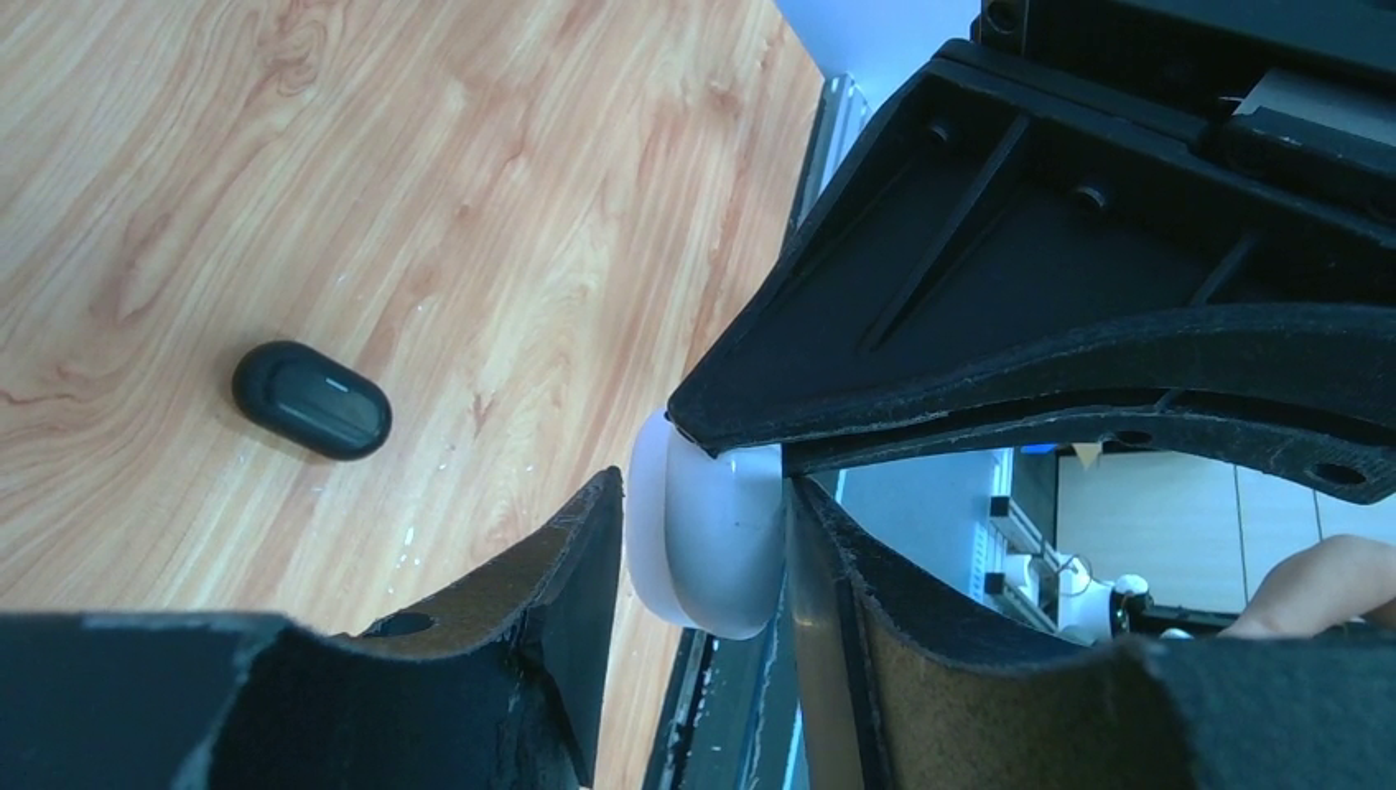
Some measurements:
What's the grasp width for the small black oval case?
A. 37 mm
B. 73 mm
A
